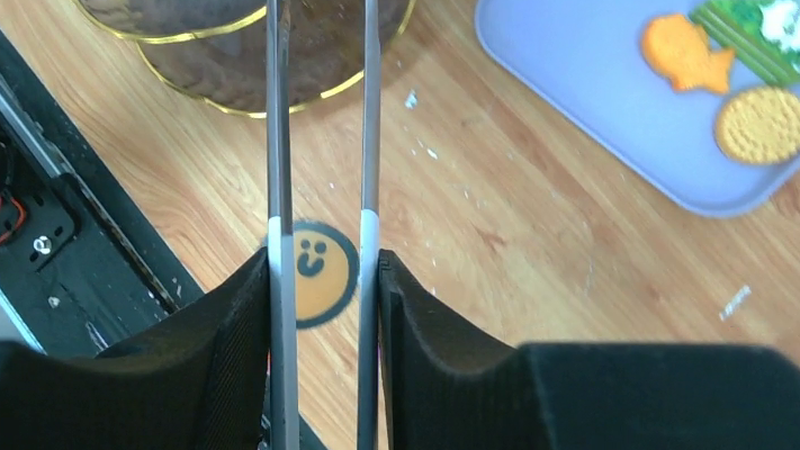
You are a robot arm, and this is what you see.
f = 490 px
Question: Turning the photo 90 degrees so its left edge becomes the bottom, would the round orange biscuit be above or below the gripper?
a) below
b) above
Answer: b

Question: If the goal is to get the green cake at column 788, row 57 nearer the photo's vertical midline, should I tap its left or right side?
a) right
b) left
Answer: a

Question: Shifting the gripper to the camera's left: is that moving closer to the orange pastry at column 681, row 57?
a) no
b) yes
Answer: a

